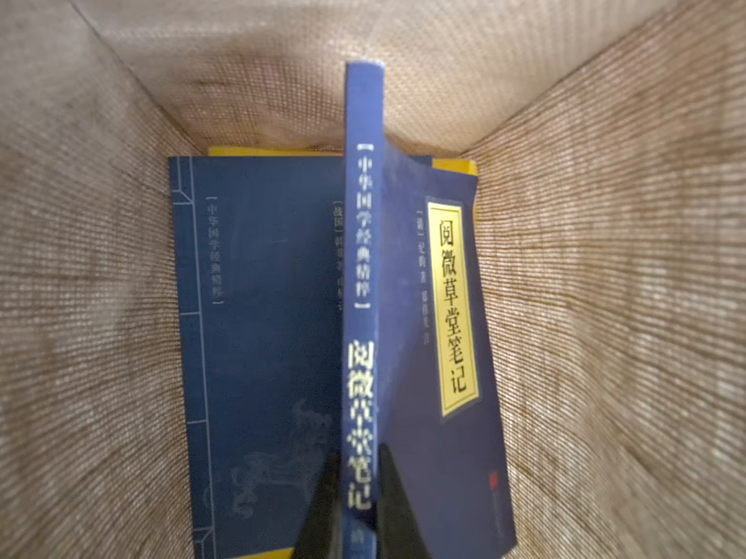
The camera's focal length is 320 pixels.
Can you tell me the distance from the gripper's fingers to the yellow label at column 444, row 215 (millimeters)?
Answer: roughly 96 mm
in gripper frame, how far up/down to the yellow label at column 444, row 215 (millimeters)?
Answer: up 47 mm
